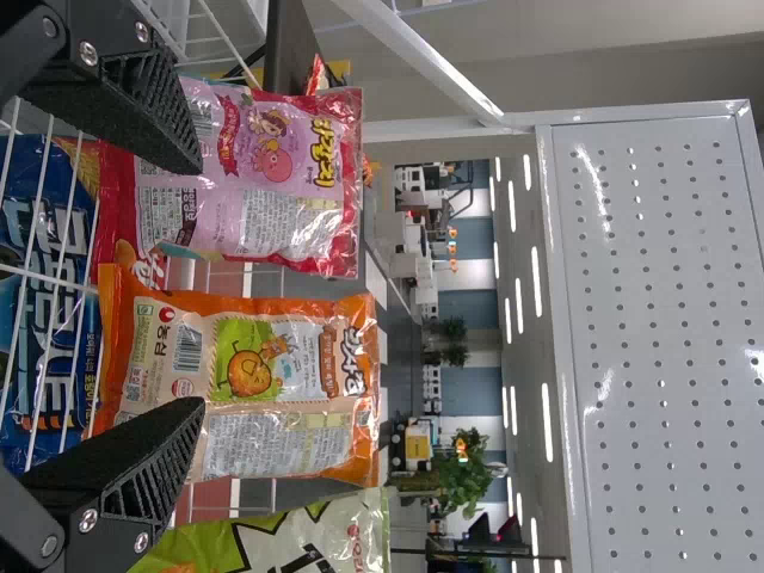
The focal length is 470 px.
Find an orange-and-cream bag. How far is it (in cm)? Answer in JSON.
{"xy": [262, 370], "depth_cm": 35.2}
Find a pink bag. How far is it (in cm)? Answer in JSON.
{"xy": [257, 172], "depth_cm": 36.6}
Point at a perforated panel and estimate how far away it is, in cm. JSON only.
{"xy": [669, 334], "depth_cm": 38.1}
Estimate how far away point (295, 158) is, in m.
0.380
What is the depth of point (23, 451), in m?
0.350
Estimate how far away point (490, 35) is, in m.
1.855
